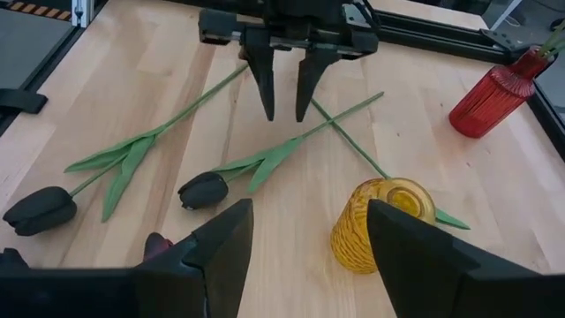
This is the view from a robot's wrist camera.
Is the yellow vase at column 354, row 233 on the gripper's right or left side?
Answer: Right
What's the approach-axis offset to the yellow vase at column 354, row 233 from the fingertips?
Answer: ~10.1 cm
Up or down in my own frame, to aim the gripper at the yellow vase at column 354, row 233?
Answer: Down
